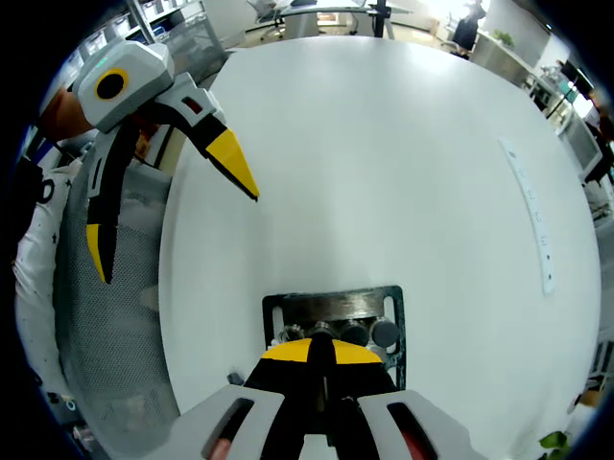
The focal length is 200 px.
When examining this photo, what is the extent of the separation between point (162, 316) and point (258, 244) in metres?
0.168

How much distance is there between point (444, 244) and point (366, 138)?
16.5 cm

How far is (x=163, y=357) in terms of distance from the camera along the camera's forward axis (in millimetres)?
196

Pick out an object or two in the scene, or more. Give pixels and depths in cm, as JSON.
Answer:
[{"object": "vise", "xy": [331, 309], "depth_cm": 14.9}]

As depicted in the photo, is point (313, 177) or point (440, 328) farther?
point (313, 177)

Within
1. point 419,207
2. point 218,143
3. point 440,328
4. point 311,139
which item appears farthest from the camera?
point 311,139

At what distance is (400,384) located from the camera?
0.160m

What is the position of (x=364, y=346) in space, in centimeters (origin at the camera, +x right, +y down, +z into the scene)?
(3.1, 6.9, 12.3)

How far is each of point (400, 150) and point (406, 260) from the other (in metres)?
0.143

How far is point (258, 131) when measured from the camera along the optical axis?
0.252m

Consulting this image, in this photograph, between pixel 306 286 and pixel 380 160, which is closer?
pixel 306 286

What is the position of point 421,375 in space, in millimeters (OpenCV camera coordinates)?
(113, 141, 165)

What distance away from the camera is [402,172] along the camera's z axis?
222 millimetres

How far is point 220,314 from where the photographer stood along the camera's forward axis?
19.5 centimetres

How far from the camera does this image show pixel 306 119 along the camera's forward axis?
0.828 feet

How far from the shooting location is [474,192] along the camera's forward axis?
21.1 centimetres

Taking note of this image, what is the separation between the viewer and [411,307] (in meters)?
0.185

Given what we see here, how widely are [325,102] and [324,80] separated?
73mm
